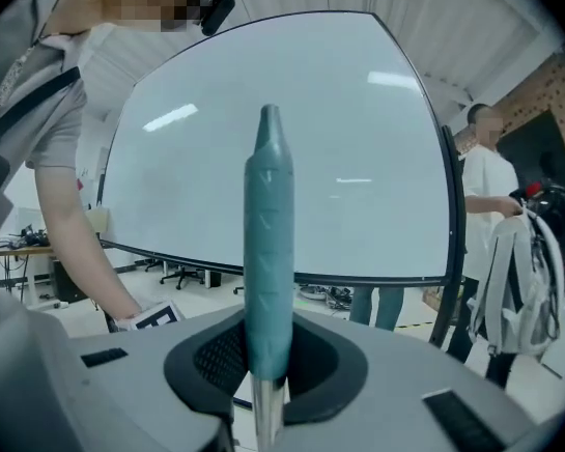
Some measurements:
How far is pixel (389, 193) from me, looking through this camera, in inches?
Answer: 9.8
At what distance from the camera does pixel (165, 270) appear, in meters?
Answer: 1.973
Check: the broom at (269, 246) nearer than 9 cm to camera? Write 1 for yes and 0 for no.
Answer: 1
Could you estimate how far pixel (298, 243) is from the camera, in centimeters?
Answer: 27.7
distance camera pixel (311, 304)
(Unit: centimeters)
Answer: 169.7
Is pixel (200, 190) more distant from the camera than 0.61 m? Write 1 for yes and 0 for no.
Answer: 0
